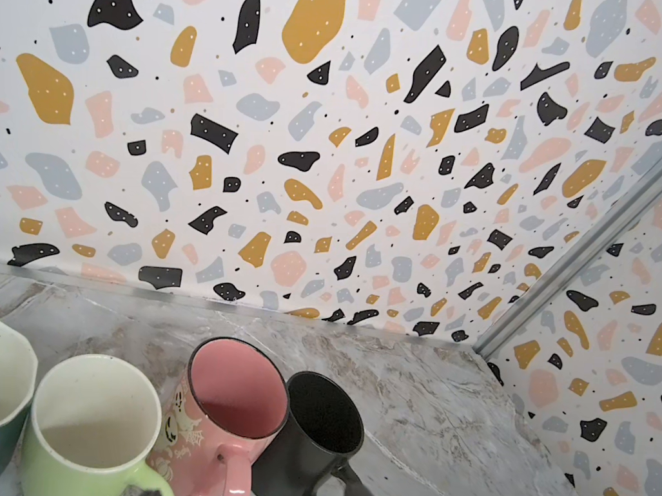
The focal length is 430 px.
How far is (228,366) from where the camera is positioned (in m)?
0.360

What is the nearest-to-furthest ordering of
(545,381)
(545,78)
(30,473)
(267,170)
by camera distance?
(30,473), (267,170), (545,78), (545,381)

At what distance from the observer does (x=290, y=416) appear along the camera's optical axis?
362mm

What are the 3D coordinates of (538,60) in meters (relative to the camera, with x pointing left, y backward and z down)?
(-0.235, -0.570, -0.204)

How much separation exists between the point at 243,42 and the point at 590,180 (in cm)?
58.4

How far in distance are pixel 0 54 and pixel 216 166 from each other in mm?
219

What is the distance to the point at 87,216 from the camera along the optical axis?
44.7 cm

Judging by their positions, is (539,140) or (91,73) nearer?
(91,73)

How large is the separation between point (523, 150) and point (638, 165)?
23.6 centimetres

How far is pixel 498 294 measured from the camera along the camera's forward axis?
856 mm

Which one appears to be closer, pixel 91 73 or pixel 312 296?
pixel 91 73

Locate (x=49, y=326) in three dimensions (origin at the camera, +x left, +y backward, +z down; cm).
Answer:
(28.3, -39.1, 7.4)

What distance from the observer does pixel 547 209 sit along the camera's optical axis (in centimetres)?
75.3

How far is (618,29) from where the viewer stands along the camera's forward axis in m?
0.590

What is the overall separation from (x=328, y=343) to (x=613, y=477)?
1.639 ft

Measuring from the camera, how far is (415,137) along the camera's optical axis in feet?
1.857

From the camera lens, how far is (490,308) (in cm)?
87.5

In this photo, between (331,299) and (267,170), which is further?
(331,299)

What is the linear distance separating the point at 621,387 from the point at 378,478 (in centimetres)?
48.4

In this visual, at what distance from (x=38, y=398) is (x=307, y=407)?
0.249 meters

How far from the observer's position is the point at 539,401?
851mm

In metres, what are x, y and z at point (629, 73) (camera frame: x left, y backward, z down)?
(-0.371, -0.640, -0.206)

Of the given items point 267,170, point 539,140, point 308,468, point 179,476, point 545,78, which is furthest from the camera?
point 539,140
